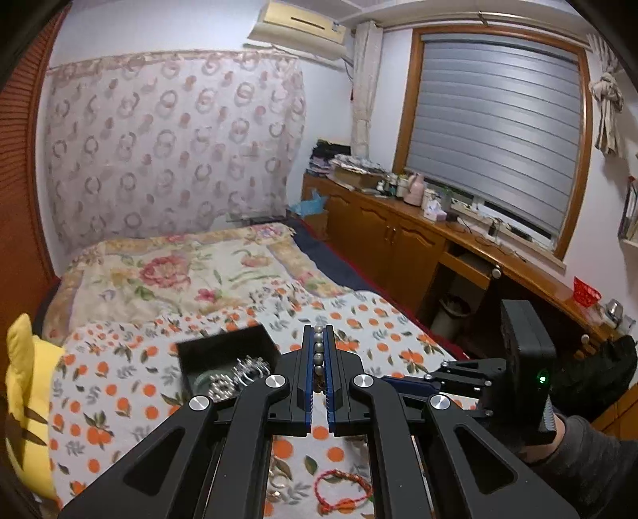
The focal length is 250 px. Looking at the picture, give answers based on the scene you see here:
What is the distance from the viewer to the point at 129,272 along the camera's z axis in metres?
0.888

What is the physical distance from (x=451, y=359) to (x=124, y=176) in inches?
85.86

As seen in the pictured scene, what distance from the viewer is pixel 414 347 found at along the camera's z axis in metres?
0.419

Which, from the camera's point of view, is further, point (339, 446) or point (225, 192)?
point (225, 192)

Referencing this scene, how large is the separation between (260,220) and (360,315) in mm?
1882

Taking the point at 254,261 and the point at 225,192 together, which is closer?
the point at 254,261

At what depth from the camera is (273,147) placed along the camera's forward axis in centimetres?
193.7

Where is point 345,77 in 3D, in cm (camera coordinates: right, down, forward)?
(27.4, -196.8, 191.0)

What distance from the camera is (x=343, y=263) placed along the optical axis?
4.125 ft

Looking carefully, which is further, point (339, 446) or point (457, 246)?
point (457, 246)

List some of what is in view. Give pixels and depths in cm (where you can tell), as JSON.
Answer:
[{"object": "yellow plush", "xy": [24, 399]}, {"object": "wooden counter", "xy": [439, 238], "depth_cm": 130.8}, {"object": "red cord bracelet", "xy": [342, 488]}, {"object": "pearl necklace", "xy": [319, 346]}]

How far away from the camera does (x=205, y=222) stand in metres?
1.972

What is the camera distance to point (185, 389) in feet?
0.893

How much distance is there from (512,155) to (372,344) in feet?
5.464

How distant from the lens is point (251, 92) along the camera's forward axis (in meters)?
1.580

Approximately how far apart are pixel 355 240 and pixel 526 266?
1.266 metres

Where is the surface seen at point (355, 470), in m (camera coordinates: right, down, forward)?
(0.044, 0.235, 0.218)

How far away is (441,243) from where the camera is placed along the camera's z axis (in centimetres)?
129.8
